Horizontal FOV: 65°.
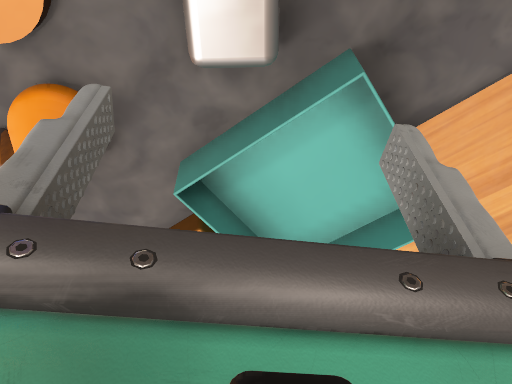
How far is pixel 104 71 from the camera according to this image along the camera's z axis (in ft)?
1.178

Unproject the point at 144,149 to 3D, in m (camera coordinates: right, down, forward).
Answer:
(-0.114, -0.043, 0.410)

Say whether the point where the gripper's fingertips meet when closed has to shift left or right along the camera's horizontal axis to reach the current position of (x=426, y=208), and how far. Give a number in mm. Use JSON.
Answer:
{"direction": "right", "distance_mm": 56}

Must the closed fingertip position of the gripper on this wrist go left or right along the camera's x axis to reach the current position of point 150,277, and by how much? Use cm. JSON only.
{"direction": "left", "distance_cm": 1.8}

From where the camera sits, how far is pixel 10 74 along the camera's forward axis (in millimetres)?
359

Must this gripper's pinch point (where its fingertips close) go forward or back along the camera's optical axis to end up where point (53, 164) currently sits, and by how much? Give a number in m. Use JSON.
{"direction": "back", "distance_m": 0.053}

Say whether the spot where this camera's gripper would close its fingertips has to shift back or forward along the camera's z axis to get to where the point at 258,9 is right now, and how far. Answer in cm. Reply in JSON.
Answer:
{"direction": "forward", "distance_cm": 12.0}

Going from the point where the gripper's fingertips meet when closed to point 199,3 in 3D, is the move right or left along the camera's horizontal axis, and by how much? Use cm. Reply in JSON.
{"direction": "left", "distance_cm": 3.9}

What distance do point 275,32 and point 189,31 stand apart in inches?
2.49

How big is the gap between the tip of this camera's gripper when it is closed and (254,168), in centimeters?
26.0

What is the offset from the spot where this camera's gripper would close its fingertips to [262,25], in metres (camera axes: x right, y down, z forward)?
(0.005, -0.094, 0.127)

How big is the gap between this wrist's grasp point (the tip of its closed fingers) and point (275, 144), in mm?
245

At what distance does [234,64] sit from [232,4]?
43mm

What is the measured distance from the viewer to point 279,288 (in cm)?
7.1

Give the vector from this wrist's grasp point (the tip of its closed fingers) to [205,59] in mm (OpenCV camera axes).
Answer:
(-38, -74, 141)

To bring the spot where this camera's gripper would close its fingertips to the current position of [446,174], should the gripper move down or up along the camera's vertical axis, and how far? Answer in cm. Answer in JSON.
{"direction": "down", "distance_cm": 2.0}

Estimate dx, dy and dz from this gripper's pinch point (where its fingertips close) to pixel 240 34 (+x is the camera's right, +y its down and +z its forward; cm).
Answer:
(-1.1, -8.9, 13.0)

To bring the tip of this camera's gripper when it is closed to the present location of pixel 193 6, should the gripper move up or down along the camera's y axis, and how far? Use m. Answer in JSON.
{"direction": "up", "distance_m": 0.104}

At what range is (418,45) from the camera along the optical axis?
35.1 centimetres

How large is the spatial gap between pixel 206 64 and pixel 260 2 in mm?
60
